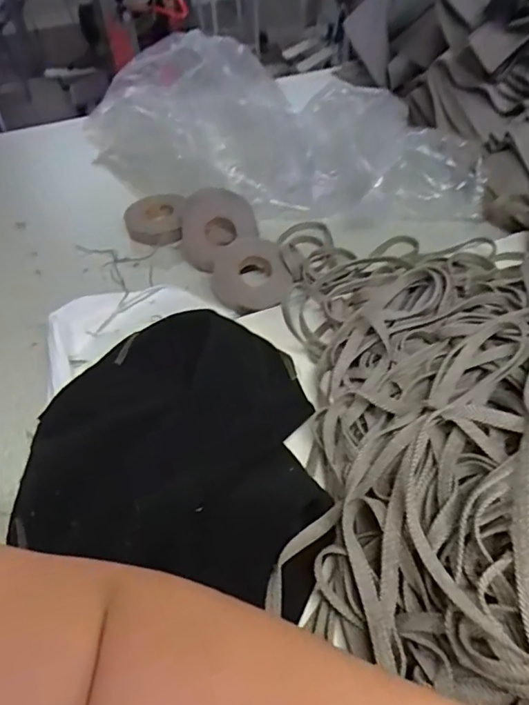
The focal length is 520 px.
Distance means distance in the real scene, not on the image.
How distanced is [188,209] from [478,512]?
1.702ft

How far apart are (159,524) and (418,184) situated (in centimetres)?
54.6

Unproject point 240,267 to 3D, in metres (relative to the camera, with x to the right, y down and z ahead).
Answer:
(-0.028, -0.101, 0.613)

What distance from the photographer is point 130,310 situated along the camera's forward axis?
1.962ft

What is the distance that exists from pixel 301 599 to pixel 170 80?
2.939 feet

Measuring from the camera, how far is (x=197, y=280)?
0.631 metres

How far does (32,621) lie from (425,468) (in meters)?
0.258

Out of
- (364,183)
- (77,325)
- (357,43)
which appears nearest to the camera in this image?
(77,325)

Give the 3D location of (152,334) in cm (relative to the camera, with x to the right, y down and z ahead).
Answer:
(-11.7, -1.8, 53.7)

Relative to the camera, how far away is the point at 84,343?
56.4 centimetres

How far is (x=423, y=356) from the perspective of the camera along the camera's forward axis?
45.3 cm

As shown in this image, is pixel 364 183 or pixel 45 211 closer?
pixel 364 183

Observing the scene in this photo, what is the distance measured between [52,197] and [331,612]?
3.070 feet

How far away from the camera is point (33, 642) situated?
25.4 centimetres

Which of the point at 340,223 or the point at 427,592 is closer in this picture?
the point at 427,592

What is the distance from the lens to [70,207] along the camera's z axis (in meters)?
1.035

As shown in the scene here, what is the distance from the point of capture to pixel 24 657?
252 mm

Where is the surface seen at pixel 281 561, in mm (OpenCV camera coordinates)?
(13, 155, 382)

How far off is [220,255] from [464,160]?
0.337 meters

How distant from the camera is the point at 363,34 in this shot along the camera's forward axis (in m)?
0.977

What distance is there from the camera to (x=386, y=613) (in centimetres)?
33.0

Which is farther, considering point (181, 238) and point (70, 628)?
point (181, 238)

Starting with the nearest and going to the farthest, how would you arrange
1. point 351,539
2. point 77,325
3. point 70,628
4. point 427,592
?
1. point 70,628
2. point 427,592
3. point 351,539
4. point 77,325
